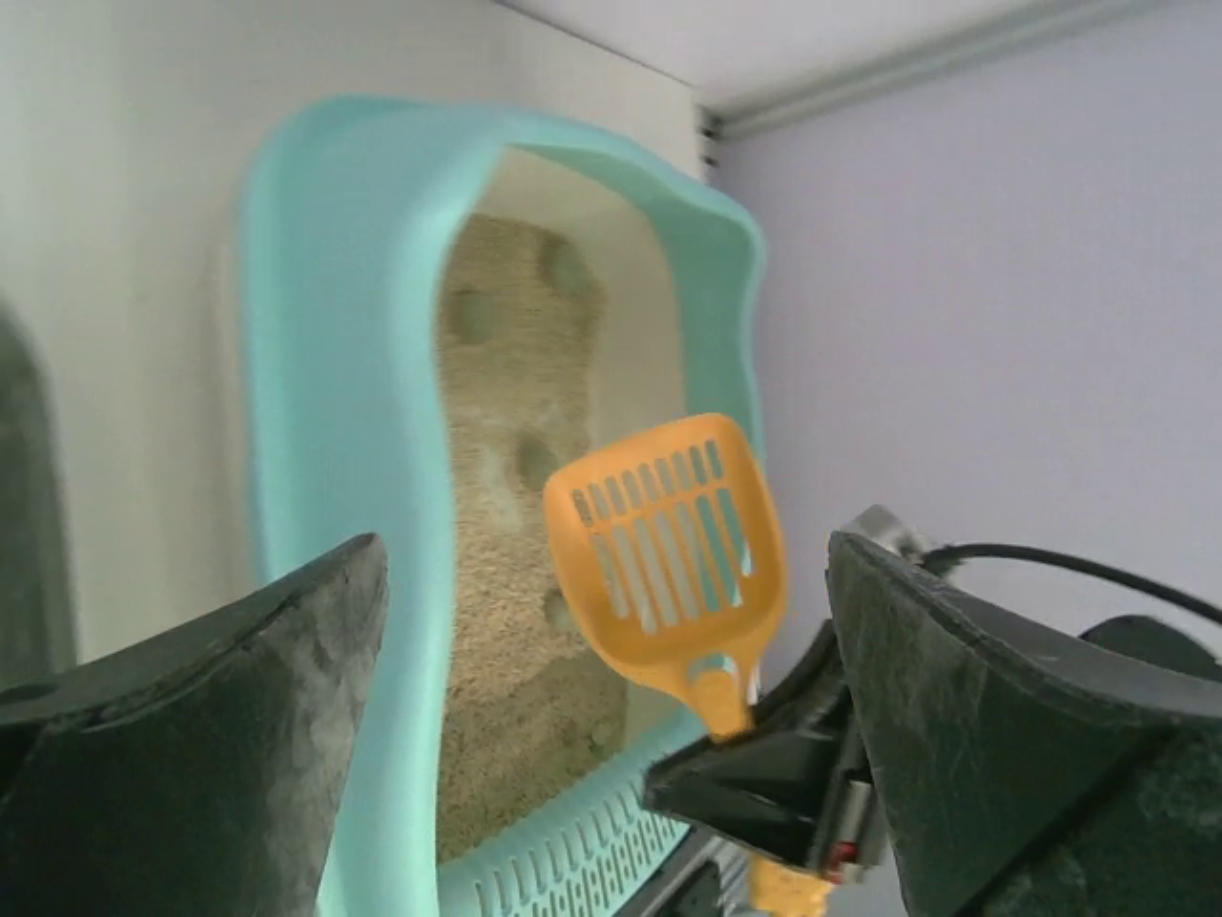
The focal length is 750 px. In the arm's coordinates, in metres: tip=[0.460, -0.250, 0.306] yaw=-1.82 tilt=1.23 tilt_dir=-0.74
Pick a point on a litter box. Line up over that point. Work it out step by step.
Litter box: pixel (367, 186)
Going straight down, the gripper lands at: (90, 548)
Error right in the image: about 0.040 m
Error up in the image: about 0.137 m
Image right, in the arm's axes = (cos(yaw), sin(yaw)) = (cos(-1.82), sin(-1.82)) = (-0.247, -0.969)
Image up, in the arm's axes = (-sin(yaw), cos(yaw)) = (0.969, -0.247)
Move = error right * image right + error up * image up = 0.040 * (-0.247, -0.969) + 0.137 * (0.969, -0.247) = (0.123, -0.073) m
Target = tip + move = (0.460, -0.250) + (0.123, -0.073) = (0.583, -0.323) m
Distance to move = sqrt(0.123^2 + (-0.073)^2) = 0.143 m
Lined up before the move (within 0.02 m)? 0.143 >= 0.02, so no
